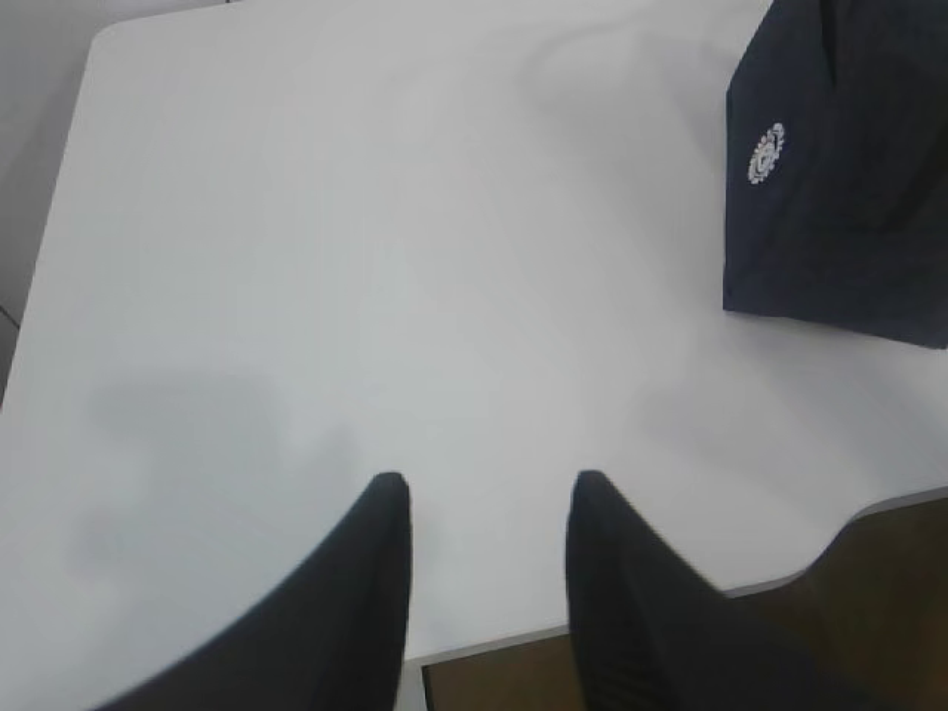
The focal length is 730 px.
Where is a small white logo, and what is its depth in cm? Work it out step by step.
Location: (766, 154)
Opposite edges: (751, 184), (781, 123)
Apparent size = √((781 - 751)² + (184 - 123)²) = 68 px
Real size ≈ 3.6 cm
Depth = focal length · real size / apparent size = 730 · 3.6 / 68 = 38.6 cm
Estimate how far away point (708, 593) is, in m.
0.082
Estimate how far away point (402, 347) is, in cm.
42.8
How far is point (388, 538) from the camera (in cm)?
9.6
